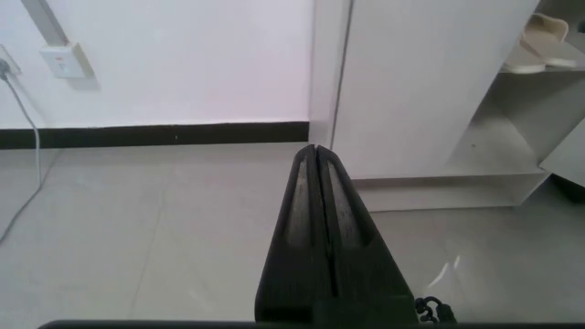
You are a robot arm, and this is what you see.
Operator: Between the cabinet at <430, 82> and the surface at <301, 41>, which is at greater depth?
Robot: the surface at <301, 41>
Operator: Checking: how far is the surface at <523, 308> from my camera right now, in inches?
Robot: ~22.5 inches
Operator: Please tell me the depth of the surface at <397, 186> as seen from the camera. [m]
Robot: ~0.722 meters
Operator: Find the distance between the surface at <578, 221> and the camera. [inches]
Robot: ~27.7 inches
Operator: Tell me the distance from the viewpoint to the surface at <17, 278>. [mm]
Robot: ~592 millimeters
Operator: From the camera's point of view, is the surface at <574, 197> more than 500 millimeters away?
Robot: yes
